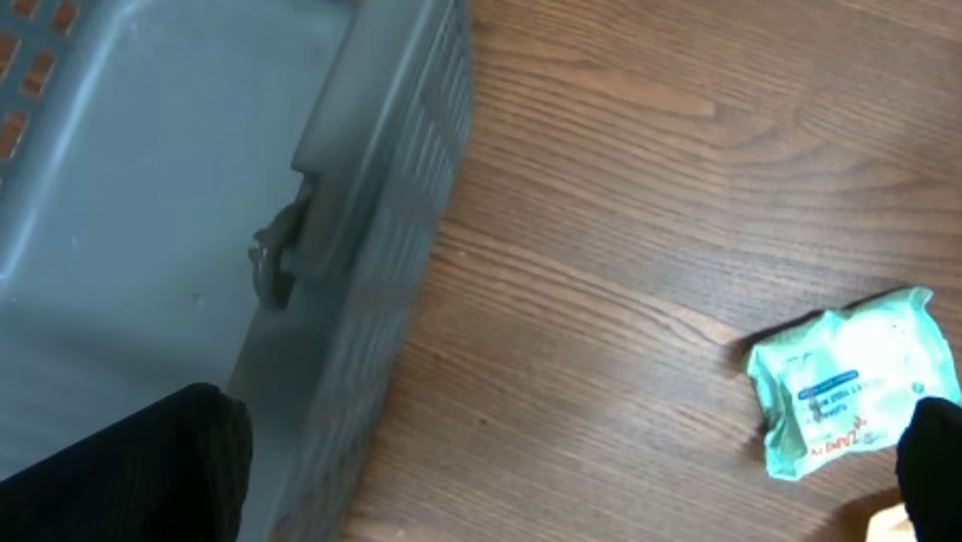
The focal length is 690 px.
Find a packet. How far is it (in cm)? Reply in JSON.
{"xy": [846, 370], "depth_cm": 36.6}
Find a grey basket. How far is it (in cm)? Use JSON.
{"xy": [175, 75], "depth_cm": 39.6}
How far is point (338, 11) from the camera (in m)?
0.40
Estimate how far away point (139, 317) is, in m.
0.37
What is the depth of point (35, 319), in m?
0.37
